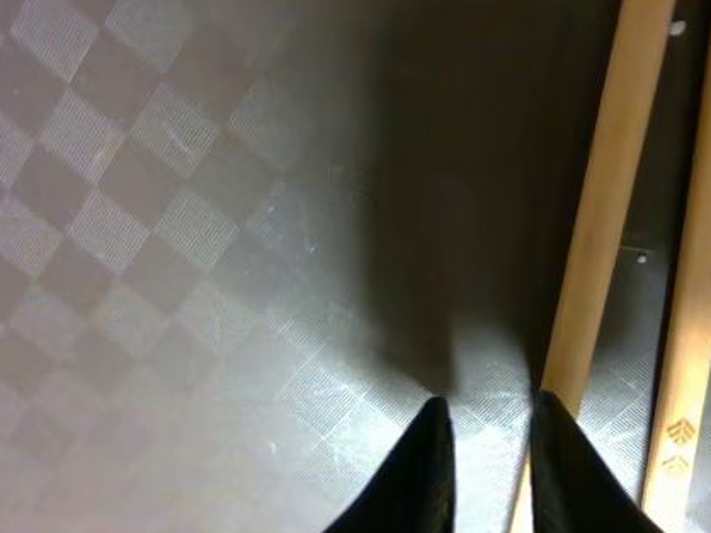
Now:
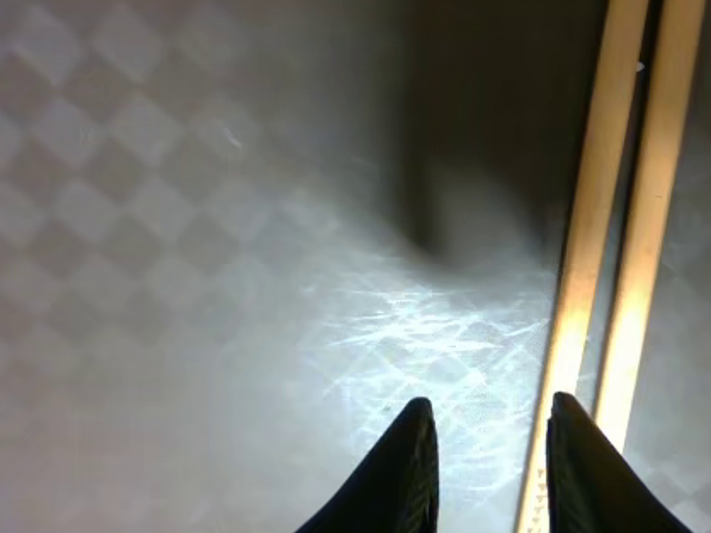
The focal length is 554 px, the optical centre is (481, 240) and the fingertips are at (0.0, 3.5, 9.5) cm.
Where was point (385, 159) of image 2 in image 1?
[364, 165]
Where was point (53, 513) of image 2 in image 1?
out of view
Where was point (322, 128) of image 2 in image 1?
[286, 128]
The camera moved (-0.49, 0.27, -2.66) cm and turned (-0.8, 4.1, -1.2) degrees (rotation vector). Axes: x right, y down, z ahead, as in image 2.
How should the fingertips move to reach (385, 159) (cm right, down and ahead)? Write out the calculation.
In image 1: (364, 165)
Lens distortion: small
Corrected for the turn = (364, 165) rotated by (0.8, -4.1, 1.2) degrees = (323, 153)
Shift in x = 323 - 385 = -62 px
Pixels from centre = 323 - 481 = -158 px
Depth = (focal length * move right - pixels from centre * move ahead) / shift = (554 * (-0.49) - (-158) * (-2.66)) / (-62) = (-271.46 - 420.28) / (-62) = -691.74 / (-62) = 11.2 cm
Right of the camera = (x - centre x) * depth / focal length = (385 - 481) * 11.2 / 554 = -1.9 cm
Down from the camera = (y - centre y) * depth / focal length = (159 - 240) * 11.2 / 554 = -1.6 cm
From the fingertips = (right, down, depth) - fingertips = (-1.9, -1.6, 11.2) - (0.0, 3.5, 9.5) = (-1.9, -5.1, 1.7) cm
Between the fingers? no
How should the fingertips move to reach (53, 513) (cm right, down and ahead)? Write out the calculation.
In image 1: out of view, so can't triangulate
Depth: about 15.0 cm
Right of the camera: about -11.7 cm
Down from the camera: about 7.5 cm
From the fingertips = (right, down, depth) - fingertips = (-11.7, 7.5, 15.0) - (0.0, 3.5, 9.5) = (-11.7, 4.0, 5.5) cm
Between the fingers? no
